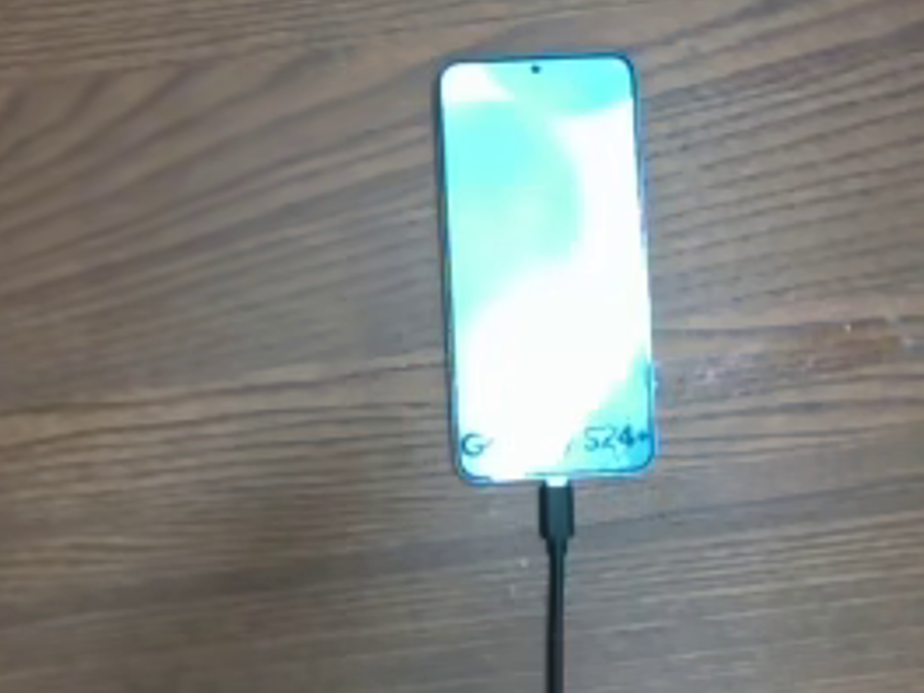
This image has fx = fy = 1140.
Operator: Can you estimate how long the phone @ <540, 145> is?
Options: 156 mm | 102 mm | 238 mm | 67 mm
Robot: 156 mm
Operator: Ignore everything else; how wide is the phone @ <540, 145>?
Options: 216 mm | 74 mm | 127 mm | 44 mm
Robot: 74 mm
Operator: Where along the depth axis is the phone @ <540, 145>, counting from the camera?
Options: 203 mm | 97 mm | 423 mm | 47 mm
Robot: 423 mm
